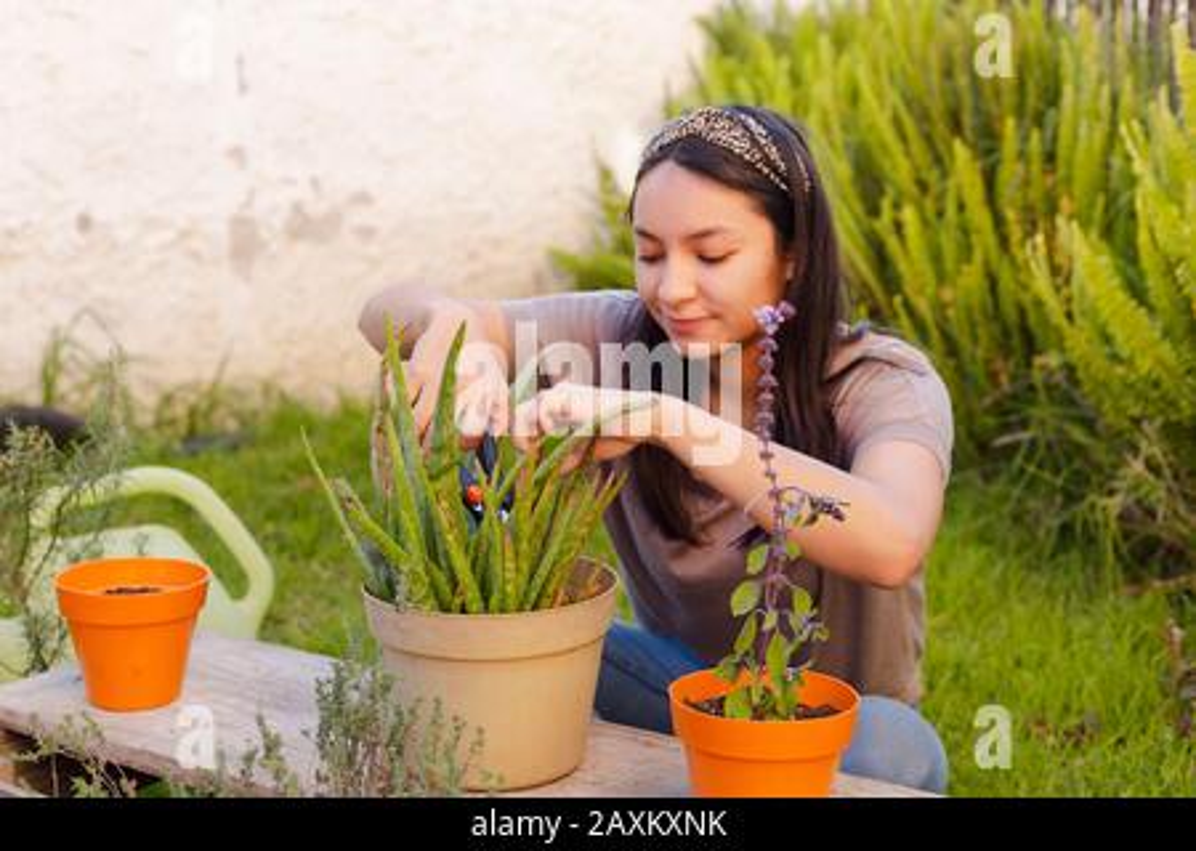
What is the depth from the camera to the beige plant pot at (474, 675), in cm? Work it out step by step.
Edges: (363, 604), (616, 604)
Physical size across the line of sight ≈ 24.2 cm
Size in the image = 616 - 363 = 253 px
Focal length ≈ 1720 px
Distance from the camera = focal length · physical size / size in the image = 1720 · 24.2 / 253 = 164.5 cm
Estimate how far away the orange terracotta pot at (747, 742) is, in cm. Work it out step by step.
Edges: (671, 720), (858, 720)
Physical size across the line of sight ≈ 16.3 cm
Size in the image = 858 - 671 = 187 px
Distance from the camera = focal length · physical size / size in the image = 1720 · 16.3 / 187 = 149.9 cm
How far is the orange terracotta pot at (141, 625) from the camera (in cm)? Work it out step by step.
Edges: (54, 590), (207, 590)
Physical size across the line of sight ≈ 16.9 cm
Size in the image = 207 - 54 = 153 px
Distance from the camera = focal length · physical size / size in the image = 1720 · 16.9 / 153 = 190.0 cm
